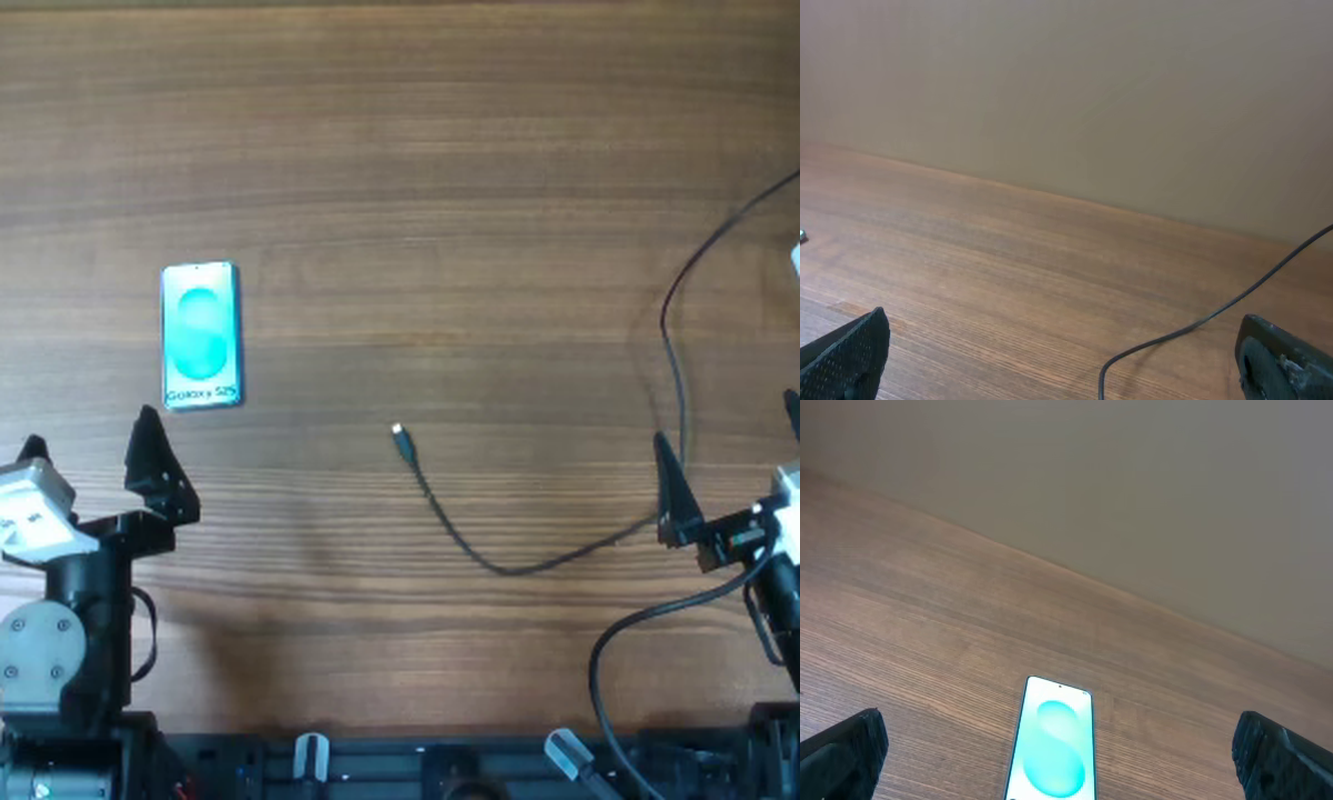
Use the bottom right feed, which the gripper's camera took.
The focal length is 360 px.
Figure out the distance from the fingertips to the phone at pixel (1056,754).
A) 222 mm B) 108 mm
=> A) 222 mm
